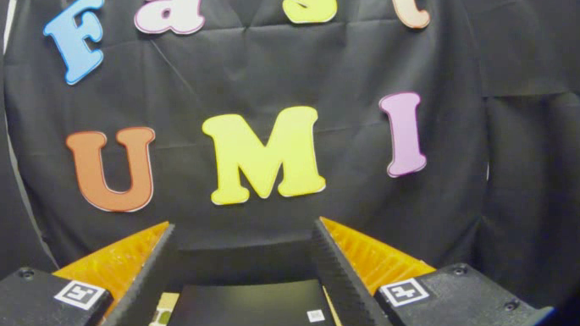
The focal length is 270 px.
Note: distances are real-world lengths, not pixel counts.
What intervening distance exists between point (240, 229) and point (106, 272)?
75.7 cm

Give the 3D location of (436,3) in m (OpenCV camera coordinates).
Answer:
(0.653, -0.692, 0.811)

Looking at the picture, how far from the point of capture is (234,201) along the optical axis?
80.6 cm

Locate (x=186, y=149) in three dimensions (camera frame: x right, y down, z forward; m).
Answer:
(-0.302, -0.040, 0.762)

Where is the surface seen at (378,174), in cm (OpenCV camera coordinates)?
(29.6, 5.0, 87.4)

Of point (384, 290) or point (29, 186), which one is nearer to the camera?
point (384, 290)

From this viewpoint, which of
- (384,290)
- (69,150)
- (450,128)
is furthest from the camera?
(450,128)

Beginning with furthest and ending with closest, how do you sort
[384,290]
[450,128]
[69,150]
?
[450,128] > [69,150] > [384,290]

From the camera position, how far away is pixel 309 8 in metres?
0.75

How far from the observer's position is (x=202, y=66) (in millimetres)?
734

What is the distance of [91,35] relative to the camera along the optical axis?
0.62 meters

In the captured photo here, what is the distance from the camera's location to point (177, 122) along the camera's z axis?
2.454 feet

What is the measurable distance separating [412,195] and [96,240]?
110.0cm

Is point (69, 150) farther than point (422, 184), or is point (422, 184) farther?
point (422, 184)

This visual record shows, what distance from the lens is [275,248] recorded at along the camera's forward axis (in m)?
0.84

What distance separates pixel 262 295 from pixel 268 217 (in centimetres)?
31.2

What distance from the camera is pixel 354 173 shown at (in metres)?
0.87

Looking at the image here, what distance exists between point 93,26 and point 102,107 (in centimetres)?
34.0

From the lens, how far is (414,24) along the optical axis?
0.81 meters

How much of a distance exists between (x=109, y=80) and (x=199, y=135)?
359 mm

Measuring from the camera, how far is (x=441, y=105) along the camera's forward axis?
34.77 inches

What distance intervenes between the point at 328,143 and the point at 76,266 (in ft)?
2.64

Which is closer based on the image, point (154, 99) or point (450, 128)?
point (154, 99)
